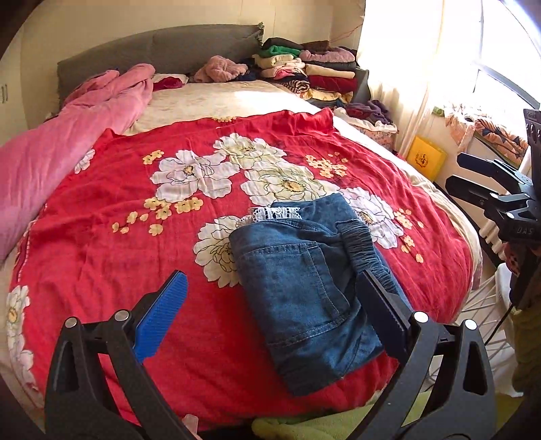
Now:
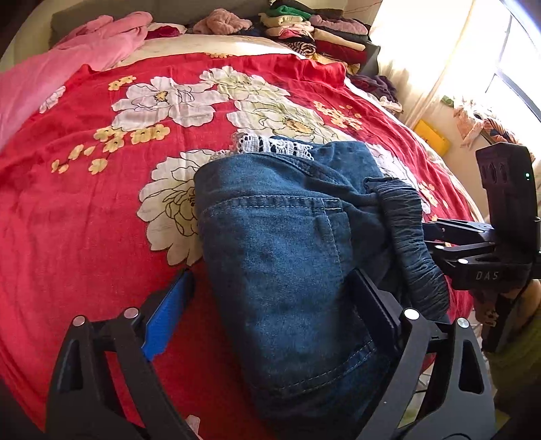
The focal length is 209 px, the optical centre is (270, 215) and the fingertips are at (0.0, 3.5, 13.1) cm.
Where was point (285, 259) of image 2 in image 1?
[284, 277]
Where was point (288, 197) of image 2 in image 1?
[285, 245]
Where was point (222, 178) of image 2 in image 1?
[248, 238]
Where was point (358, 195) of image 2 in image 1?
[329, 237]
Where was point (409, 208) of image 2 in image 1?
[360, 239]
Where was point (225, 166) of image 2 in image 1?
[248, 231]
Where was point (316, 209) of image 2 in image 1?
[302, 249]
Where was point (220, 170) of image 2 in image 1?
[246, 234]
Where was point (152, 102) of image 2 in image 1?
[183, 176]
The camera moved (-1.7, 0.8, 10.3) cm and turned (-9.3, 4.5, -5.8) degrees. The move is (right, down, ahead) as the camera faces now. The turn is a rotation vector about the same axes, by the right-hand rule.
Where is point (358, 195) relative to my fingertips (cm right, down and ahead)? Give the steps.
In image 1: (329, 237)
Lens distortion: too large to triangulate
Depth ≈ 13.0 cm
Right of the camera ≈ 5.9 cm
Down from the camera ≈ -1.4 cm
Offset = (right, down, depth) − fingertips = (5.9, -1.4, 13.0) − (0.0, 3.5, 13.1) = (5.9, -4.9, -0.1) cm
Between the fingers? no
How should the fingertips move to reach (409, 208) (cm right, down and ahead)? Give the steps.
In image 1: (360, 239)
Lens distortion: too large to triangulate
Depth ≈ 11.3 cm
Right of the camera ≈ 9.0 cm
Down from the camera ≈ -0.5 cm
Offset = (right, down, depth) − fingertips = (9.0, -0.5, 11.3) − (0.0, 3.5, 13.1) = (9.0, -4.0, -1.8) cm
Between the fingers? no
